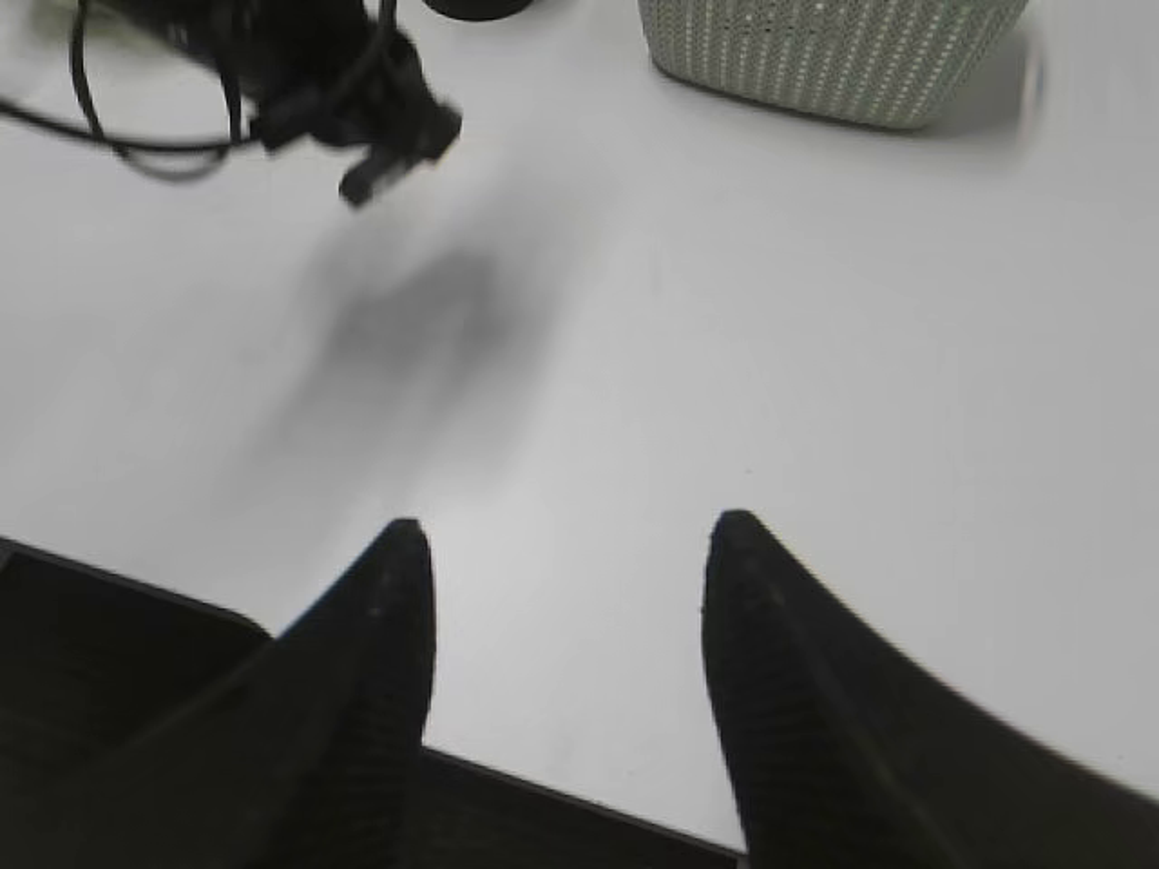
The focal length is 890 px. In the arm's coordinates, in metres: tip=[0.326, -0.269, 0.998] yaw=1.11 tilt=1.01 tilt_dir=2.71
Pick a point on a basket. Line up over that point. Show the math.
Basket: at (862, 62)
Going straight down, the gripper lands at: (595, 824)
Offset right in the picture ≈ 0.136 m
Offset up in the picture ≈ 0.323 m
Picture right, in the arm's axes = (cos(yaw), sin(yaw)) = (cos(1.11), sin(1.11)) = (0.445, 0.896)
Picture up, in the arm's axes = (-sin(yaw), cos(yaw)) = (-0.896, 0.445)
Move = offset right × picture right + offset up × picture up = 0.136 × (0.445, 0.896) + 0.323 × (-0.896, 0.445) = (-0.229, 0.266) m
Target = tip + move = (0.326, -0.269) + (-0.229, 0.266) = (0.097, -0.003) m
Length of the move = √((-0.229)² + 0.266²) = 0.351 m
Lined up before the move (within 0.02 m)? 0.351 ≥ 0.02, so no
